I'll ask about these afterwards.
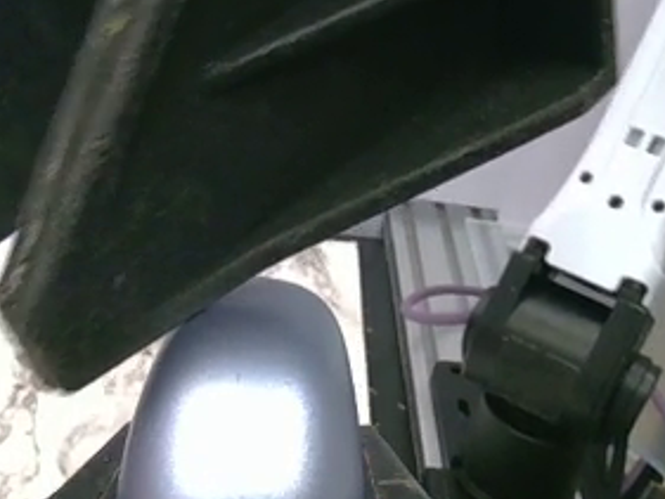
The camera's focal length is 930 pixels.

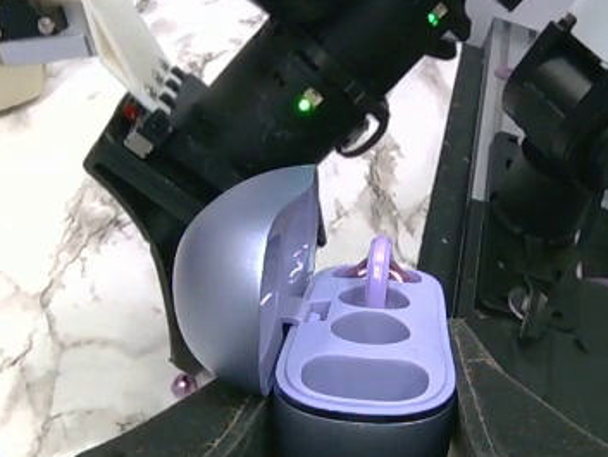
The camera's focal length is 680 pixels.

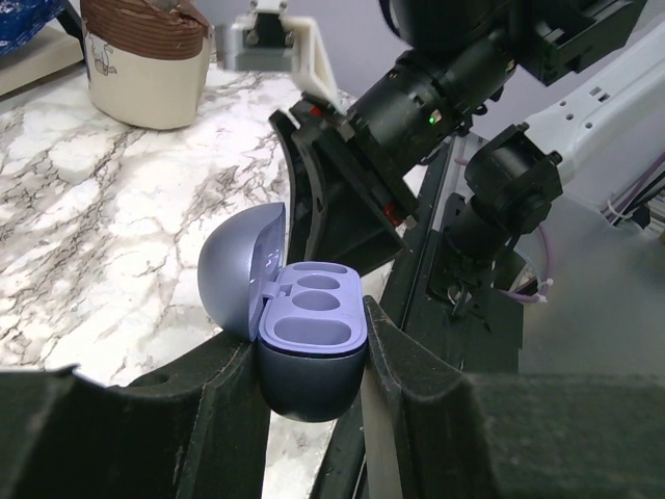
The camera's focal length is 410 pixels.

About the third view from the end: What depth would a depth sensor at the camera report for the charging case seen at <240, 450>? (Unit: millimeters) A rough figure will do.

96 mm

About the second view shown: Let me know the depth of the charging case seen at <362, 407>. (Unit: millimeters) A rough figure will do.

91 mm

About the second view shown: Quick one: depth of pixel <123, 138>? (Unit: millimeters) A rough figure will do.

262 mm

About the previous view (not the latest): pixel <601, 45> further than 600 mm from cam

no

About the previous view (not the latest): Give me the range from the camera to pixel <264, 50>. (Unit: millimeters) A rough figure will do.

265 mm

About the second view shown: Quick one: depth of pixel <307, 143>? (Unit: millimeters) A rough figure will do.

270 mm

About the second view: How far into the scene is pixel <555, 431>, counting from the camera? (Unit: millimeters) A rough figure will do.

81 mm

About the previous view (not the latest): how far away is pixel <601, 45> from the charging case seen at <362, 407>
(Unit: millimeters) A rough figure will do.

347 mm

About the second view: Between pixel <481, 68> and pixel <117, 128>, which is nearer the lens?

pixel <117, 128>

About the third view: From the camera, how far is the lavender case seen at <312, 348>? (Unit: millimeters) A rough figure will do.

90 mm

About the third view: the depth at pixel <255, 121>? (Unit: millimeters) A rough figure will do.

535 mm

